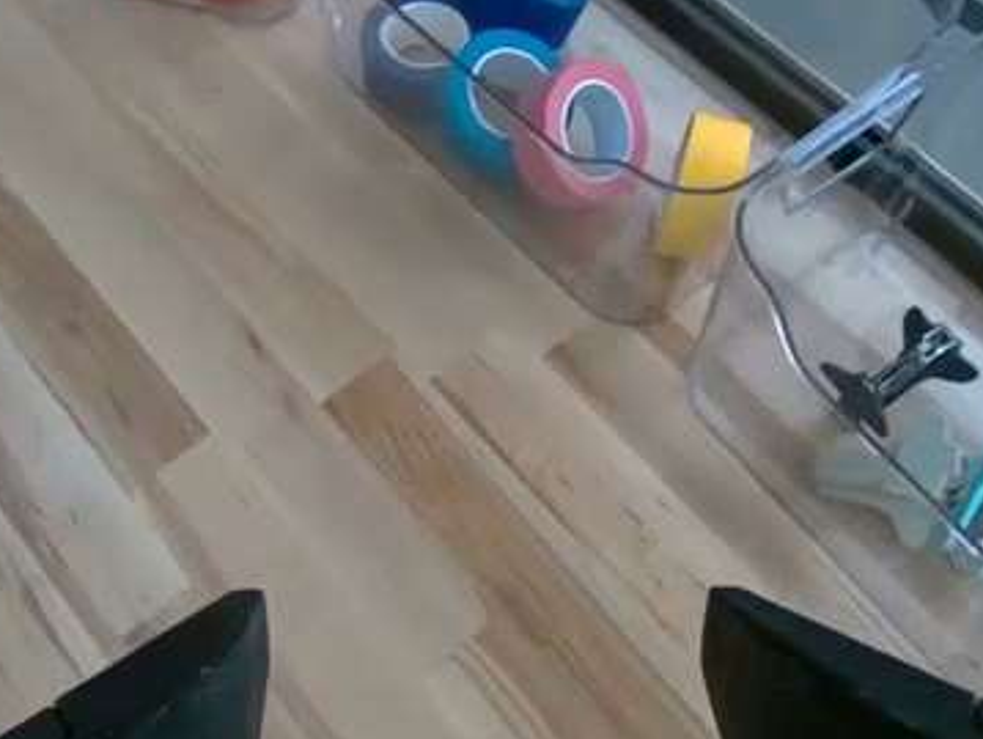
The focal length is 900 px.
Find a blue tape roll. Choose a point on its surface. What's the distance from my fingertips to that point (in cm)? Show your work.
Where the fingertips would meet: pixel (498, 624), depth ≈ 10.9 cm
Blue tape roll: pixel (503, 56), depth ≈ 40.9 cm
Ahead = object depth - fingertip depth = 40.9 - 10.9 = 30.0 cm
Right of the fingertips ≈ 3.2 cm
Down from the fingertips ≈ -20.9 cm
Total distance = sqrt(ahead^2 + right^2 + down^2) = sqrt(30.0^2 + 3.2^2 + (-20.9)^2) = 36.7 cm
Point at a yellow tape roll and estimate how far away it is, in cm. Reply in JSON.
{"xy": [718, 138], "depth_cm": 36.8}
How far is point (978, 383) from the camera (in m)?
0.40
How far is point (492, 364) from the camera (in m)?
0.40
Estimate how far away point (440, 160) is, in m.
0.44
